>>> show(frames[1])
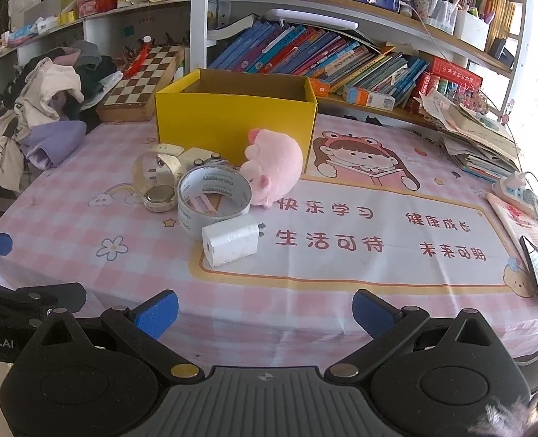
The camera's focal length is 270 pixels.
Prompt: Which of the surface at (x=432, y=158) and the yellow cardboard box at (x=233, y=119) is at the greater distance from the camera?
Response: surface at (x=432, y=158)

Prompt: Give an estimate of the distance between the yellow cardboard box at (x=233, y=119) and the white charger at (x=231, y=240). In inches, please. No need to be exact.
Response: 8

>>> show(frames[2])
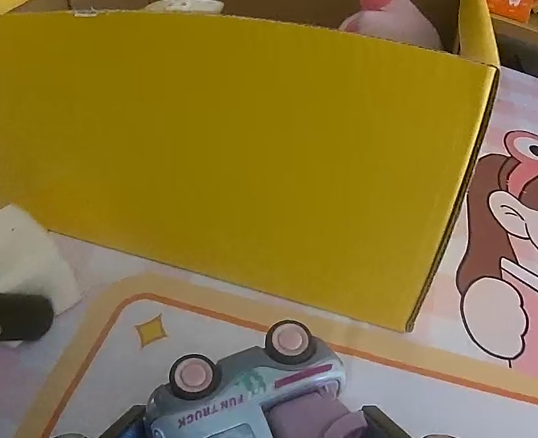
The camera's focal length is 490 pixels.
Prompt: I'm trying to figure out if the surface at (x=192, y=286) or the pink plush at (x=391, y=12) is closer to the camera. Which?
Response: surface at (x=192, y=286)

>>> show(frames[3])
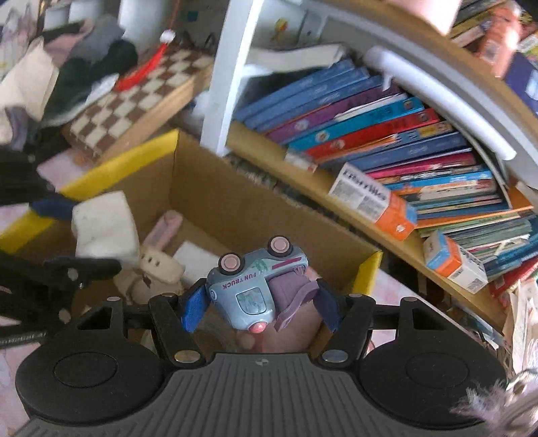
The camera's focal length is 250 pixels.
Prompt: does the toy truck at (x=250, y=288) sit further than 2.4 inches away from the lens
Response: yes

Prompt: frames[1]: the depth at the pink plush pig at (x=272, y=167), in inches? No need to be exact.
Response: 13

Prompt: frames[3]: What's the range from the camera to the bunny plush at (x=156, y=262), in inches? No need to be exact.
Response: 7

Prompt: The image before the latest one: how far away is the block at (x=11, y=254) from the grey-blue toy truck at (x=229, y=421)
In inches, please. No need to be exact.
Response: 5

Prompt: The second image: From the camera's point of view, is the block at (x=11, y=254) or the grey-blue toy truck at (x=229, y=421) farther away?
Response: block

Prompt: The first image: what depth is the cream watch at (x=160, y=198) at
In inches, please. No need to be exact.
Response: 13

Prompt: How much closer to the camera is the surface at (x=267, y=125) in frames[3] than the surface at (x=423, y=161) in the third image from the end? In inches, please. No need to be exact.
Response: 4

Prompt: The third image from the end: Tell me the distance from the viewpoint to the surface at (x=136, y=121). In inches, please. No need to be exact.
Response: 22

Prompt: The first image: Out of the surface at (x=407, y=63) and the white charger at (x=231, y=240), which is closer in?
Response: white charger at (x=231, y=240)

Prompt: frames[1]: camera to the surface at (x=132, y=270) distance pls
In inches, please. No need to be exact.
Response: 10

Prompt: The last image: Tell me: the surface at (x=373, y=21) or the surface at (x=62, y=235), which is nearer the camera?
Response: surface at (x=62, y=235)

